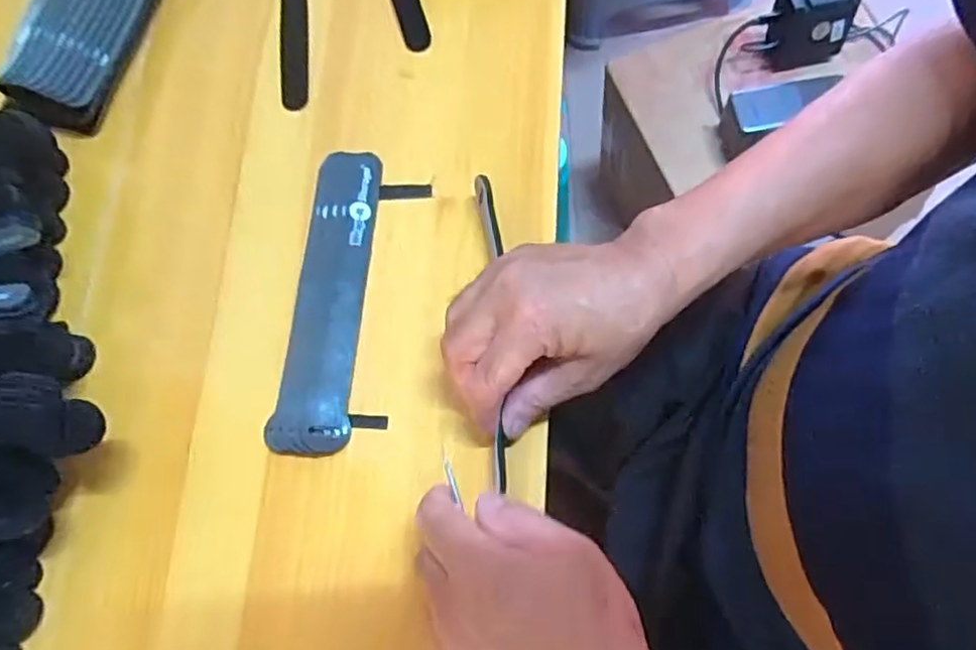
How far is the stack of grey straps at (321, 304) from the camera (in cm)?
41.6
